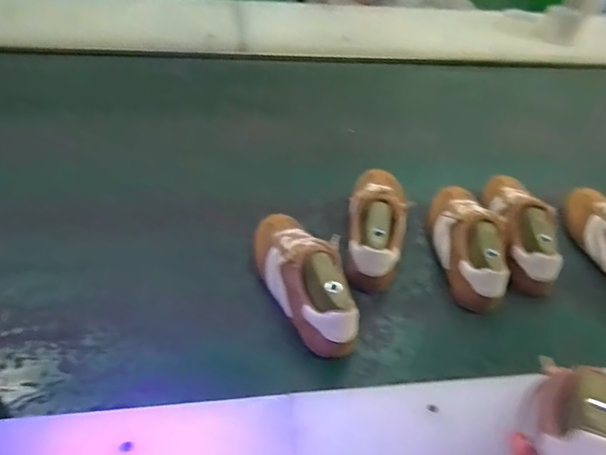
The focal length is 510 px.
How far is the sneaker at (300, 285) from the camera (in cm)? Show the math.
Opposite edges: (284, 214), (327, 358)
Physical span parallel to the image plane ≈ 18.9 cm
Span in the image = √((327 − 284)² + (358 − 214)²) = 150 px
Distance from the camera = focal length × physical span / span in the image = 510 × 18.9 / 150 = 64.3 cm
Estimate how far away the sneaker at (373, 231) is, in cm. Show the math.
Opposite edges: (381, 169), (371, 293)
Physical span parallel to the image plane ≈ 17.7 cm
Span in the image = √((381 − 371)² + (293 − 169)²) = 124 px
Distance from the camera = focal length × physical span / span in the image = 510 × 17.7 / 124 = 72.8 cm
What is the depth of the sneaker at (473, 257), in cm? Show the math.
Opposite edges: (445, 186), (490, 310)
Physical span parallel to the image plane ≈ 18.9 cm
Span in the image = √((490 − 445)² + (310 − 186)²) = 132 px
Distance from the camera = focal length × physical span / span in the image = 510 × 18.9 / 132 = 73.0 cm
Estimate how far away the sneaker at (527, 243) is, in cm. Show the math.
Opposite edges: (504, 175), (547, 295)
Physical span parallel to the image plane ≈ 18.8 cm
Span in the image = √((547 − 504)² + (295 − 175)²) = 127 px
Distance from the camera = focal length × physical span / span in the image = 510 × 18.8 / 127 = 75.5 cm
